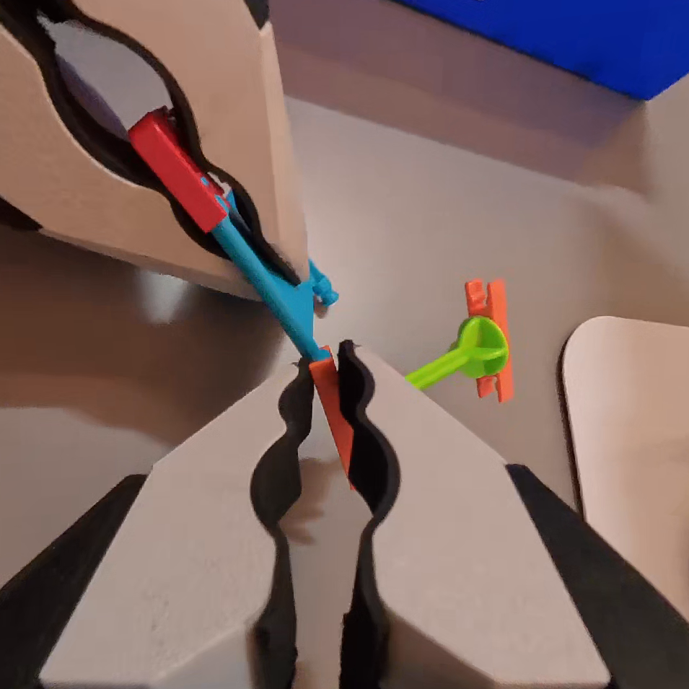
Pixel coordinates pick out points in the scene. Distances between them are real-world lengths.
Measured point to point, pixel 592,327 and pixel 204,594 are 8.2 inches apart.
In this image, the depth of pixel 592,327 is roughly 9.3 inches.
The distance from the camera to pixel 265,504 is 3.6 inches.
